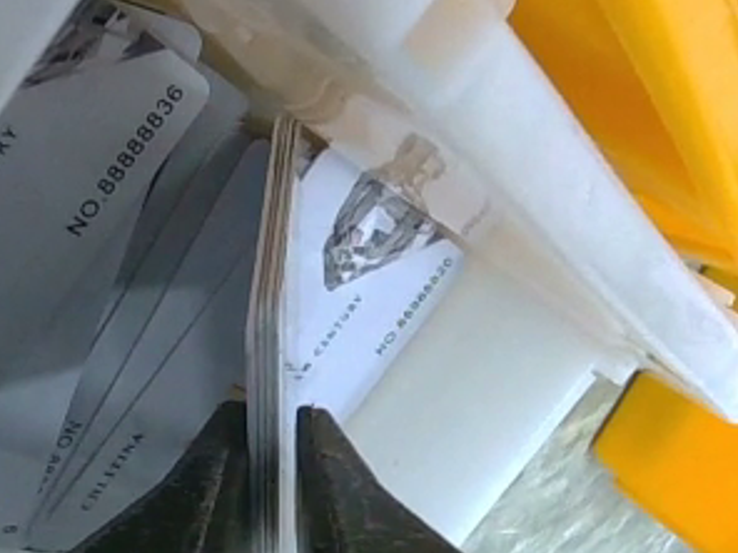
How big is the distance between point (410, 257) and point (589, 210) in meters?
0.100

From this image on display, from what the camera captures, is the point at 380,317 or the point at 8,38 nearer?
the point at 8,38

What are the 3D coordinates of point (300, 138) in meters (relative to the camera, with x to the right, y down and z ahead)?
(-0.011, -0.022, 0.159)

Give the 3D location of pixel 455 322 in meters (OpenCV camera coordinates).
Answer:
(0.018, 0.010, 0.208)

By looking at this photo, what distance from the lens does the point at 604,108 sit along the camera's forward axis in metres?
0.116

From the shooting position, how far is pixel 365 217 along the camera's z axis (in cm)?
18.3

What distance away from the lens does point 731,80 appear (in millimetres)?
100

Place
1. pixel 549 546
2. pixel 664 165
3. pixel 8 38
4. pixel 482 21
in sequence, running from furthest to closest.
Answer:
pixel 549 546 → pixel 664 165 → pixel 482 21 → pixel 8 38

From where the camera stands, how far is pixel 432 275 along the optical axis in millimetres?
204

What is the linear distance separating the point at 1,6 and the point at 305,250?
0.126 m

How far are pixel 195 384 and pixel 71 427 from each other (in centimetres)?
2.5

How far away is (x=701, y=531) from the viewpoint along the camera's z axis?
290 mm

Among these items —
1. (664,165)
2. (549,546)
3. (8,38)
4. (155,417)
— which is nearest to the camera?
(8,38)

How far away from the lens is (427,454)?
203mm

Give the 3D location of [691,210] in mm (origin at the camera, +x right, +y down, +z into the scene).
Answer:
(40, -8, 126)

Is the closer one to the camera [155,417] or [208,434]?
[208,434]

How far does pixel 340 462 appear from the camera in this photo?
118 millimetres

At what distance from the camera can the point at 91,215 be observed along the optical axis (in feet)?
0.443

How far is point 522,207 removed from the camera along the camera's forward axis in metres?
0.094

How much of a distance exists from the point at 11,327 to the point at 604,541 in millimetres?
291

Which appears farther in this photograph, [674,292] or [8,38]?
[674,292]

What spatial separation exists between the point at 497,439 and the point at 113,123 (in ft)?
0.343

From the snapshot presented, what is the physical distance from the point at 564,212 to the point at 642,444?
0.753 ft
